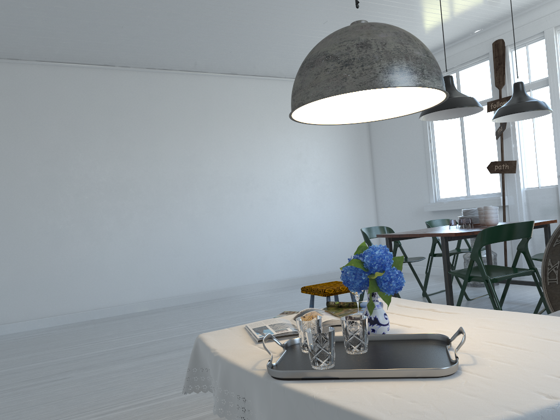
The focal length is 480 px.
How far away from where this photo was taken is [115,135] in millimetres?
7188

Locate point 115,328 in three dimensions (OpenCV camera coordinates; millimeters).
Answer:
(-2078, 1386, 6132)

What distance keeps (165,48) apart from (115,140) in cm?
155

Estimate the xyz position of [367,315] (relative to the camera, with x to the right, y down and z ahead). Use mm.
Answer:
(326, 360, 1811)

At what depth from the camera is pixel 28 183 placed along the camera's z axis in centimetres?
662

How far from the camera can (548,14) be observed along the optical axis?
622cm

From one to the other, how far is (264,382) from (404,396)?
0.45 metres

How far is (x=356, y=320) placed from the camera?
170 cm

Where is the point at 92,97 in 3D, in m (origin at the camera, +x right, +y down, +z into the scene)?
(-2.73, -1.76, 7.06)

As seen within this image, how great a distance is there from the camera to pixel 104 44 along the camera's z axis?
250 inches

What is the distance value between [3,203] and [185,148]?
2.67m

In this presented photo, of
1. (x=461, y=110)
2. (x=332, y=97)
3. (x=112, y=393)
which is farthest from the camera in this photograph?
(x=461, y=110)

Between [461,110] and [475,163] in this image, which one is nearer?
[461,110]

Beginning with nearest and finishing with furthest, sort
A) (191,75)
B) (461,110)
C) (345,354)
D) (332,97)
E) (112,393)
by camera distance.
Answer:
(345,354) < (332,97) < (112,393) < (461,110) < (191,75)

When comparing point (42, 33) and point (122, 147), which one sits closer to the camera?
point (42, 33)

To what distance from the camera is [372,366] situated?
4.88 feet

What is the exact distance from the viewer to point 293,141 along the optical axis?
28.4 ft

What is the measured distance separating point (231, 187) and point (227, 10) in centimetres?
307

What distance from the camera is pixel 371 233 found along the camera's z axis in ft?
19.5

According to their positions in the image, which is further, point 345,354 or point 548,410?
point 345,354

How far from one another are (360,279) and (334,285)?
2.59 metres

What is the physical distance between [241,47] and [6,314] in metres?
4.84

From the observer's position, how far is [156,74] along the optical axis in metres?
7.53
